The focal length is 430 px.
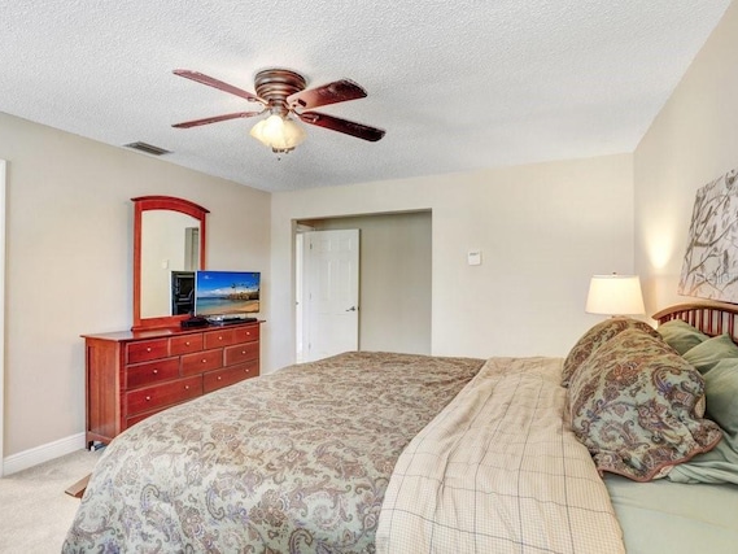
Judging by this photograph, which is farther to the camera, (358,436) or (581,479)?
(358,436)

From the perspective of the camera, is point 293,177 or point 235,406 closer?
point 235,406

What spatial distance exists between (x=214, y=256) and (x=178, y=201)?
716mm

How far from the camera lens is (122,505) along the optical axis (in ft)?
4.41

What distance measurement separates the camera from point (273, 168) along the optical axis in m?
4.12

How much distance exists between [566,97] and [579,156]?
1.37m

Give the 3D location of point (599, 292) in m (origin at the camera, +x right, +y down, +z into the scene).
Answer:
(1.56, 0.11, 2.97)

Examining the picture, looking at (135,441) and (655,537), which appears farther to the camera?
(135,441)

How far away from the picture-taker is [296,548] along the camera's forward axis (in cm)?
112

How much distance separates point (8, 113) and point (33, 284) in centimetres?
113

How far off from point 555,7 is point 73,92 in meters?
2.55

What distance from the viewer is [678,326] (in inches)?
77.0

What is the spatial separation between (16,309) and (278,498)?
2683 mm

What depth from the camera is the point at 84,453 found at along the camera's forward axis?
3.09 metres

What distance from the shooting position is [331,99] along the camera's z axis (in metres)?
2.00

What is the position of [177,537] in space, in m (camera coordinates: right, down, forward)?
(-0.57, 0.77, 1.25)

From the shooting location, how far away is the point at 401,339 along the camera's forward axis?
5.59 metres

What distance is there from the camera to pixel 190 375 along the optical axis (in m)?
3.51

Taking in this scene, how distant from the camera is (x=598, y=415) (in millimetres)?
1279

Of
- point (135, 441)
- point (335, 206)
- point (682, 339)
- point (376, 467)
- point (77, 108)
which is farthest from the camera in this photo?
point (335, 206)

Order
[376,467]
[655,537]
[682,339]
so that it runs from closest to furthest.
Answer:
[655,537] < [376,467] < [682,339]

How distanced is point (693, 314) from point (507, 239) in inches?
80.1

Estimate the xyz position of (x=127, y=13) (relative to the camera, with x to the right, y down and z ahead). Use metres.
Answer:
(-0.98, -1.07, 1.72)
